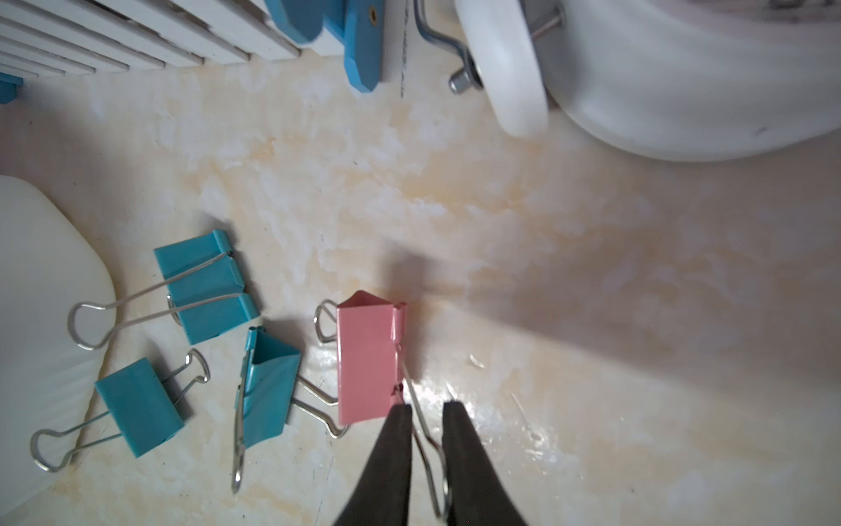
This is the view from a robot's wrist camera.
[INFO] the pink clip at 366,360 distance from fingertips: 4 centimetres.
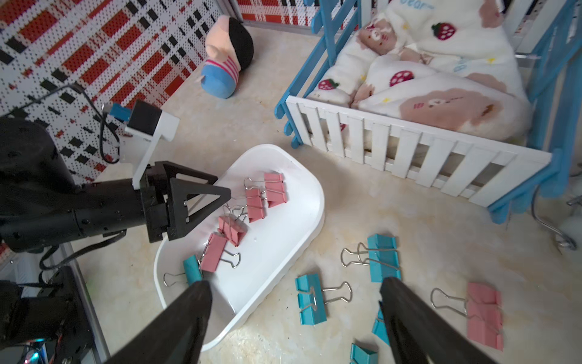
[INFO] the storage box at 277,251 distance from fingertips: 22 centimetres.
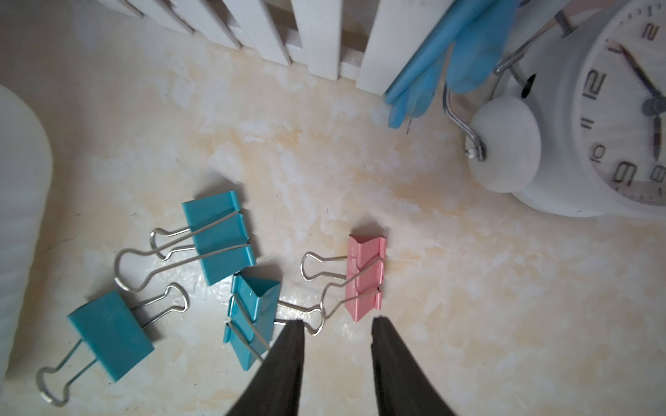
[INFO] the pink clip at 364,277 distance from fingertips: 6 centimetres.
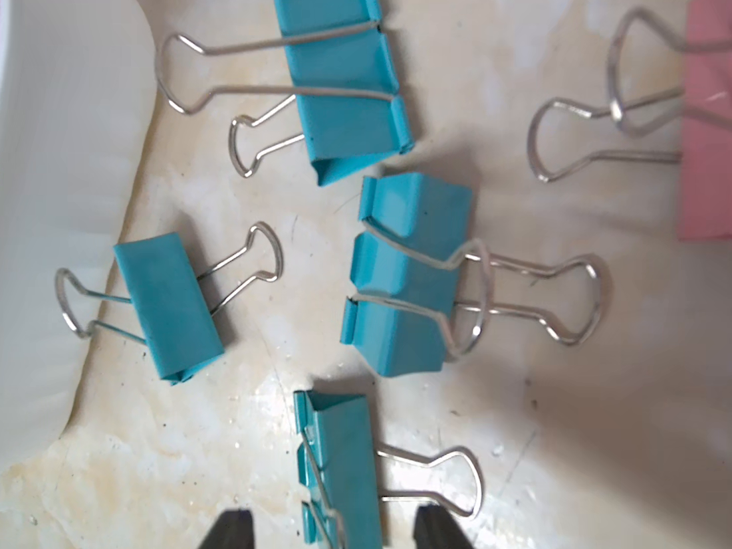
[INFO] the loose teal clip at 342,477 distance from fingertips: 4 centimetres.
